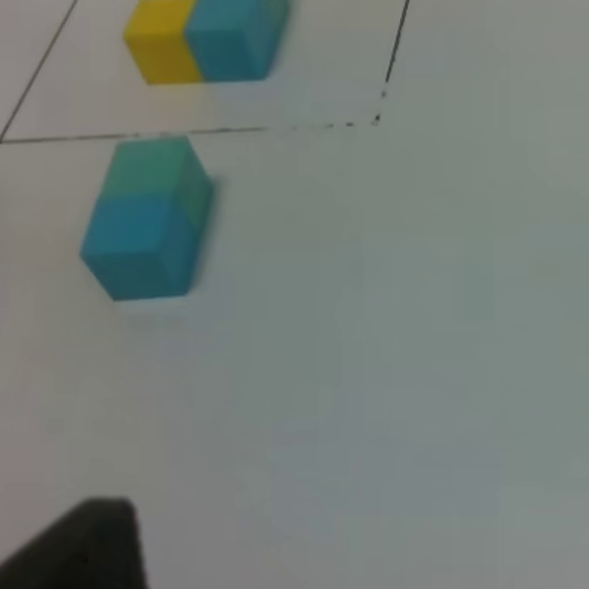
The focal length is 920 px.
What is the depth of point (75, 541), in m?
0.102
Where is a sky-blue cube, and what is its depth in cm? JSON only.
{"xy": [142, 239], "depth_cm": 46.7}
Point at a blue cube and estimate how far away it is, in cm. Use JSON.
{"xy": [236, 23], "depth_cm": 56.9}
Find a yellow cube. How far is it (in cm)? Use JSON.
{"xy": [154, 38], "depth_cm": 57.9}
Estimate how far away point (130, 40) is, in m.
0.582
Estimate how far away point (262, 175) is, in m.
0.540
